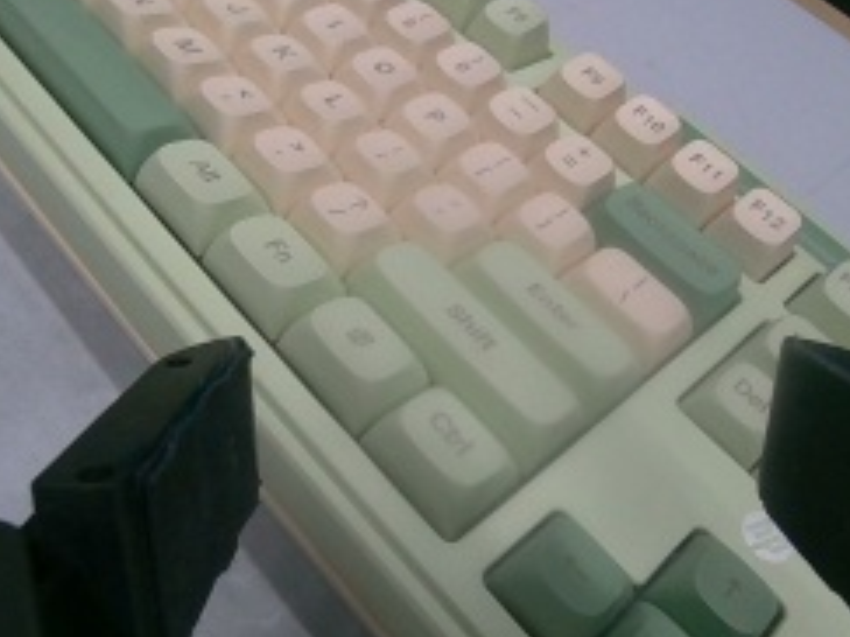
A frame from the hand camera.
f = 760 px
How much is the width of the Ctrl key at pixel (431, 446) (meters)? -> Roughly 0.022 m.
